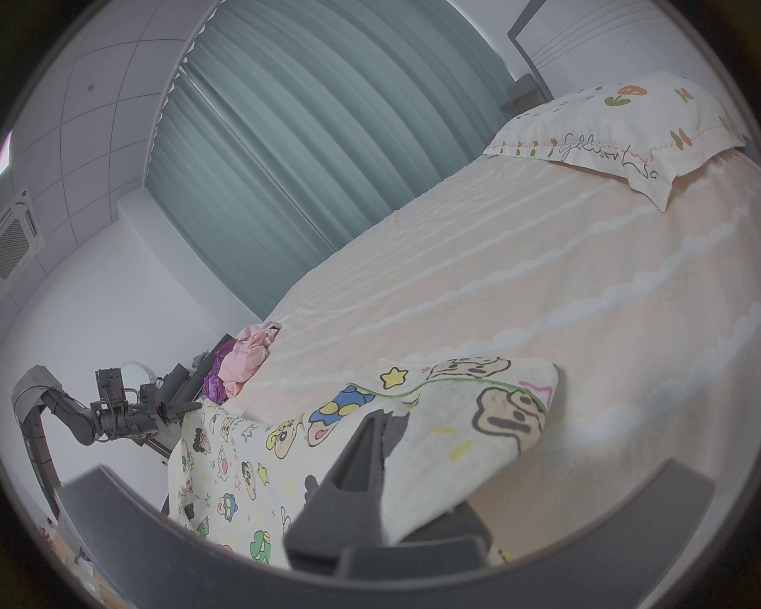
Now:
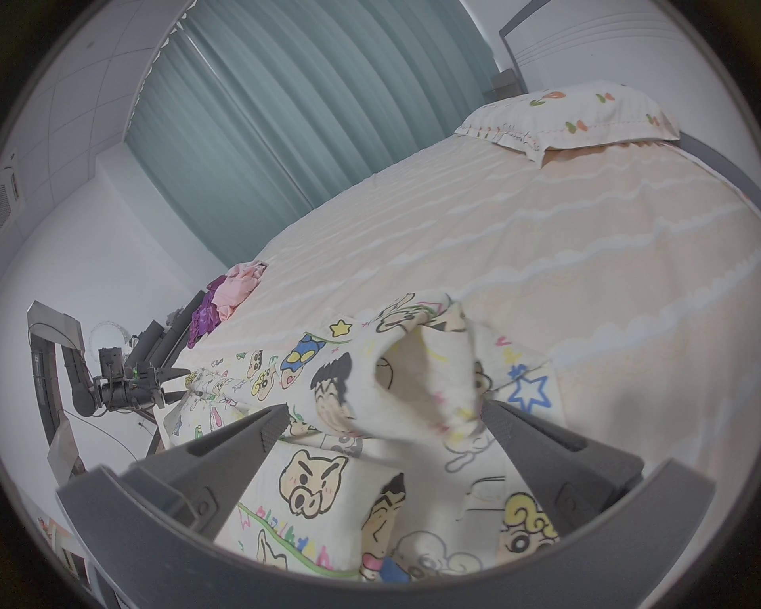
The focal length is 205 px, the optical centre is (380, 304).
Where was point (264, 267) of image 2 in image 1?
[276, 330]
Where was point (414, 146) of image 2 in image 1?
[435, 174]
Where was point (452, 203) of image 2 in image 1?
[549, 288]
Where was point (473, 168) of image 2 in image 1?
[546, 203]
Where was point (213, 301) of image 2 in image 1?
[219, 374]
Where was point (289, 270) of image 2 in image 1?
[295, 356]
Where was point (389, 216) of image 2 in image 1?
[427, 293]
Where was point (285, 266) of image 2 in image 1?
[293, 342]
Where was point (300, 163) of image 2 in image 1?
[316, 203]
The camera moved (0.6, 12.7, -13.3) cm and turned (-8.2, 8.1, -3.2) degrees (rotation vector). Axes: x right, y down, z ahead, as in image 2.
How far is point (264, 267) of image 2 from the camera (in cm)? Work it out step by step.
Match in image 1: (276, 330)
Lens distortion: too large to triangulate
Depth by eye: about 75.9 cm
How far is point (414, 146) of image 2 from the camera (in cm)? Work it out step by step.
Match in image 1: (435, 174)
Lens distortion: too large to triangulate
Depth by eye: about 114.6 cm
